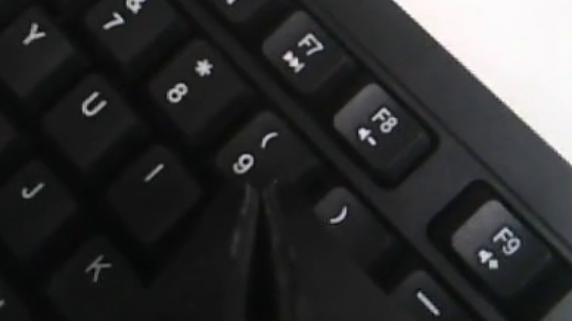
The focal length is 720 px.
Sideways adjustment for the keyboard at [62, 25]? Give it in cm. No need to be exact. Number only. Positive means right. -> -4
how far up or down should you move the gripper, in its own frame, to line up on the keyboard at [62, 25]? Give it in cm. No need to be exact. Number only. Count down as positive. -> -3
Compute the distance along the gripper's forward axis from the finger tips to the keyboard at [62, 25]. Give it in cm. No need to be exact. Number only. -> 4
